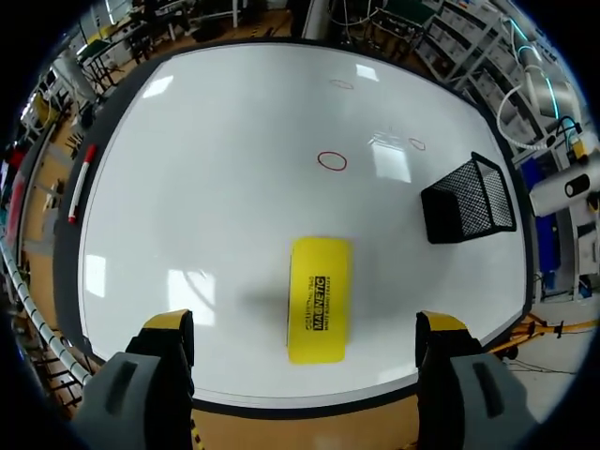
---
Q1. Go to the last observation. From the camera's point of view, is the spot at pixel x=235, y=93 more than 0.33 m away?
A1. no

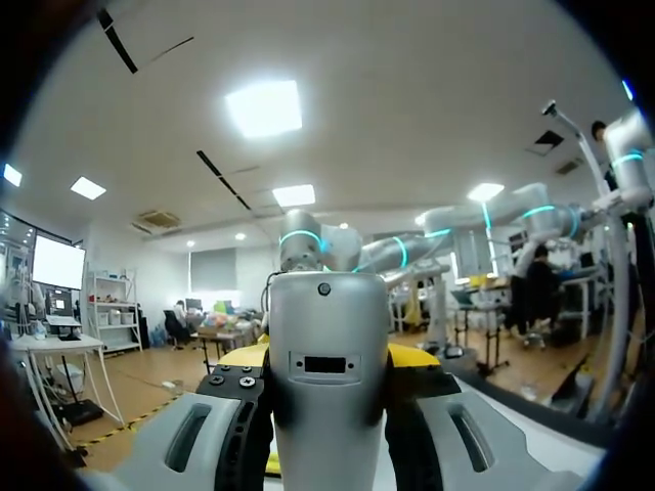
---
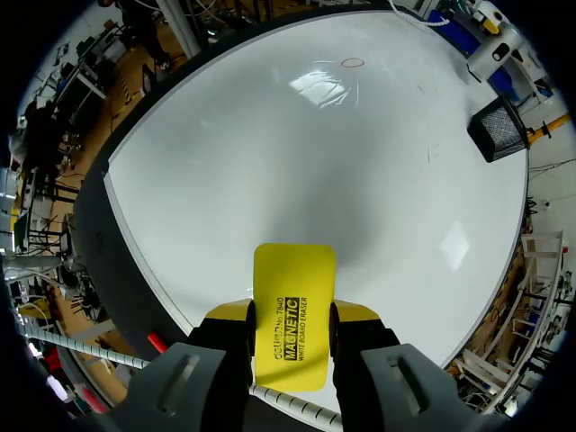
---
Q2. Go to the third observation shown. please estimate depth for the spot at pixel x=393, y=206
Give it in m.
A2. 0.172 m

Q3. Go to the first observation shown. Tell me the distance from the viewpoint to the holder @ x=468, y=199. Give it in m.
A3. 0.143 m

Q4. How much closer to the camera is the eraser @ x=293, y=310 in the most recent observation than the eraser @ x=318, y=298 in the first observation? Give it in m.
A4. 0.056 m

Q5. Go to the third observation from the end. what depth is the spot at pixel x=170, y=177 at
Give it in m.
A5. 0.184 m

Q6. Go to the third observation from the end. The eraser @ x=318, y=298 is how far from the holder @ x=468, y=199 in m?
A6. 0.172 m

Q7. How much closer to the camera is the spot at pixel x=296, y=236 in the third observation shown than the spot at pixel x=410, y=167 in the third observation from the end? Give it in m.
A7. 0.058 m

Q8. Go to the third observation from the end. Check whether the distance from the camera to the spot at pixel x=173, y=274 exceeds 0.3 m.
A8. no

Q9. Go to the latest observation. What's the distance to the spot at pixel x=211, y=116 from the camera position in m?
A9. 0.183 m

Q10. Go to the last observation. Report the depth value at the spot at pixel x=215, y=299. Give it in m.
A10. 0.166 m

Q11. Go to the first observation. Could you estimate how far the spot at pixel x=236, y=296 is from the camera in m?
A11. 0.168 m

